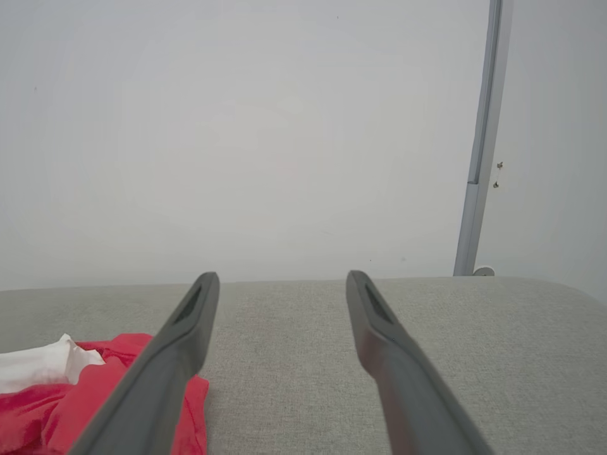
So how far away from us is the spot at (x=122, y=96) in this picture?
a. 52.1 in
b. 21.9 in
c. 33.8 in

b.

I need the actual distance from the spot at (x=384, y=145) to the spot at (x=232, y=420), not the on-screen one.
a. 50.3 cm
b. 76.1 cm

a.

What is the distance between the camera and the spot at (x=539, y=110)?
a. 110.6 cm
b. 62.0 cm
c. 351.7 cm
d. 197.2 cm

b.

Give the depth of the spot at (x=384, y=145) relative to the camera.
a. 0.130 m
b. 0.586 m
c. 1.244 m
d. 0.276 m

b.

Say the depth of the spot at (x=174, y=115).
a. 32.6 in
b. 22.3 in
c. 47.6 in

b.

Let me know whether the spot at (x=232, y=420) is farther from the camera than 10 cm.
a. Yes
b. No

a.

